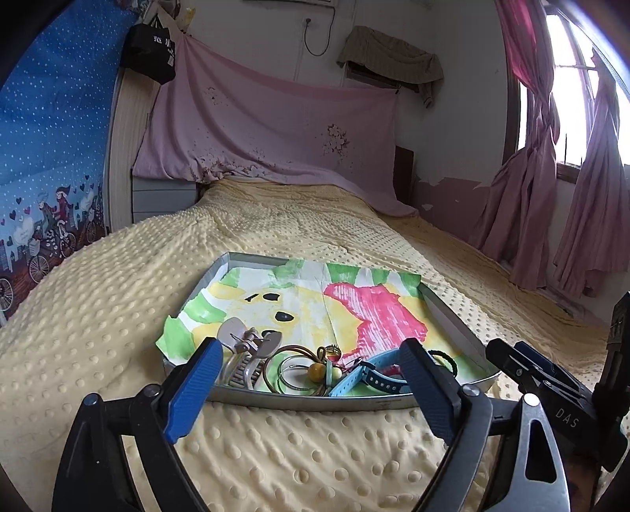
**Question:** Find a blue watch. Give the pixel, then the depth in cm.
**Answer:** (369, 376), 20.7cm

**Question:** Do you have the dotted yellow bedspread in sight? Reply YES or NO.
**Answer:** YES

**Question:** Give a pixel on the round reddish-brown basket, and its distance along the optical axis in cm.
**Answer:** can't see any round reddish-brown basket

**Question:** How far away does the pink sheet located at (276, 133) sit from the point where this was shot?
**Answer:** 140.3cm

